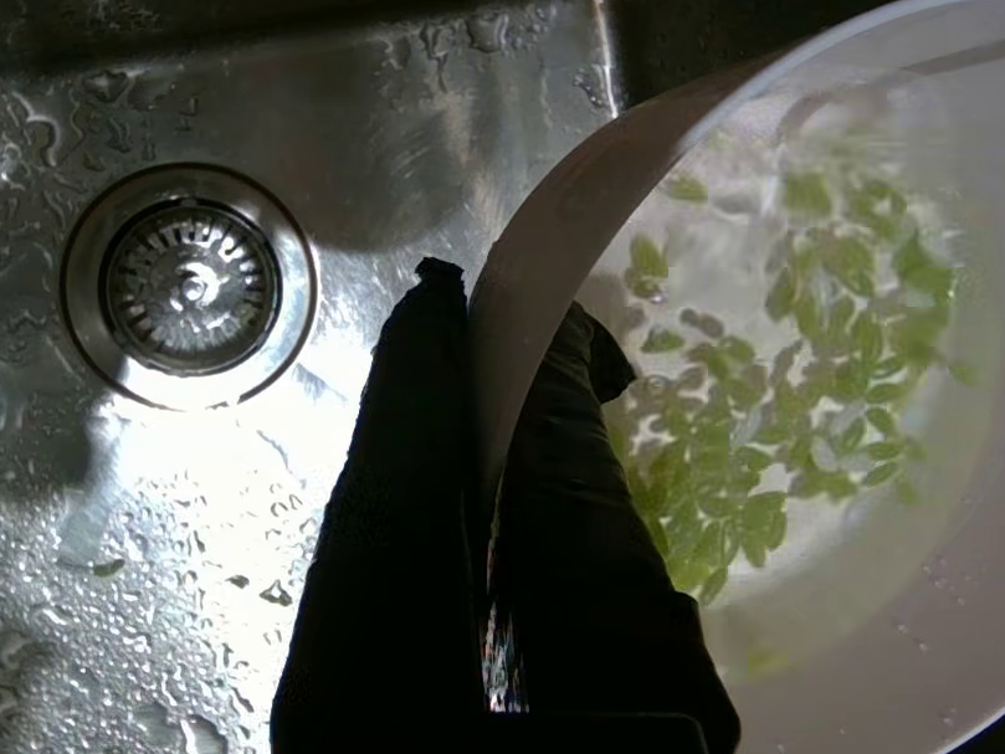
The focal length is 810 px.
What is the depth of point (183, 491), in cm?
39.8
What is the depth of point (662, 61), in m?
0.365
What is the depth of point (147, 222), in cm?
36.6
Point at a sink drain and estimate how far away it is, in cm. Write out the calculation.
Pixel: (188, 265)
Edge pixels: (62, 287), (313, 287)
Span in pixels = 313 - 62 = 251 px
Physical span ~ 11.4 cm
Distance = focal length * physical span / span in pixels = 810 * 11.4 / 251 = 36.8 cm
